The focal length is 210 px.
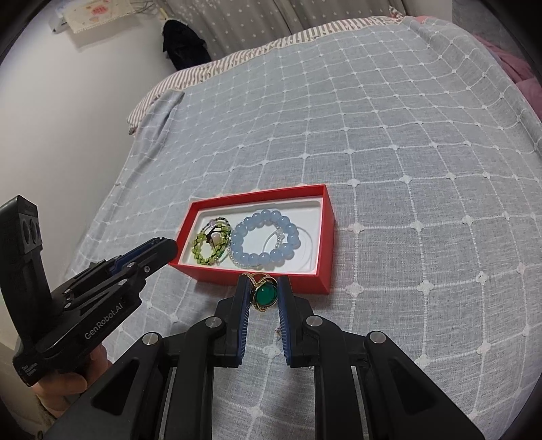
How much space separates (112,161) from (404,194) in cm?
196.6

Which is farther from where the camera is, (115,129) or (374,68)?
(115,129)

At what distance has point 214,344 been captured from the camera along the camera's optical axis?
6.9cm

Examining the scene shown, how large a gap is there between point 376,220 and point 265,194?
0.128 m

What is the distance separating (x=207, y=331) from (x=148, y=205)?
502mm

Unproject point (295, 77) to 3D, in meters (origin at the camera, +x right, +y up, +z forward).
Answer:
(0.096, 0.480, 0.527)

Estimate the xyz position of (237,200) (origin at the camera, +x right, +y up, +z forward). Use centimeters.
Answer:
(-3.3, 3.3, 24.5)

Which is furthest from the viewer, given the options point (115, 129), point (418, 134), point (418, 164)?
point (115, 129)

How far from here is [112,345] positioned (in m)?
0.262

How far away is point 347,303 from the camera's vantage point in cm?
17.6

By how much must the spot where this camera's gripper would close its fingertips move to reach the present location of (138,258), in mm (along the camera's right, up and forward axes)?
(-101, 13, 11)

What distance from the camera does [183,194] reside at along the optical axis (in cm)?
41.6

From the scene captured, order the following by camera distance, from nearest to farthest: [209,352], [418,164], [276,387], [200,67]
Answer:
1. [209,352]
2. [276,387]
3. [418,164]
4. [200,67]

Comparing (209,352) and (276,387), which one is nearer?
(209,352)

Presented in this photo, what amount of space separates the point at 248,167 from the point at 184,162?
258 millimetres

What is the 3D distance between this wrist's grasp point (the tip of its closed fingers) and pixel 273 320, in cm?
9.1

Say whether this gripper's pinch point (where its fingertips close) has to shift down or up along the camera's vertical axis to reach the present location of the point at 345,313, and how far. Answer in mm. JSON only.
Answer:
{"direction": "down", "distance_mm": 43}

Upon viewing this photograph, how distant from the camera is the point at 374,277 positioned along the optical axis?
0.579 feet

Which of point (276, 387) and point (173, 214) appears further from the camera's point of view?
point (173, 214)

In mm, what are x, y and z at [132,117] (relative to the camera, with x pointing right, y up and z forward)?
(-715, 599, 837)

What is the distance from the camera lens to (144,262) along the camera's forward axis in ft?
0.466

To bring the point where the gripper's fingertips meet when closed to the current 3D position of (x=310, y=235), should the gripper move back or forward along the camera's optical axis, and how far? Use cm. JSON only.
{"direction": "forward", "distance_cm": 6.7}

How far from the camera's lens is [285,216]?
0.686 feet

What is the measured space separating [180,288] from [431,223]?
0.332 m

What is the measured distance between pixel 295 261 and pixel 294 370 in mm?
105

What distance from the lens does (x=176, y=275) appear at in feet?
0.947

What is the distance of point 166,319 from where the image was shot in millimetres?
250
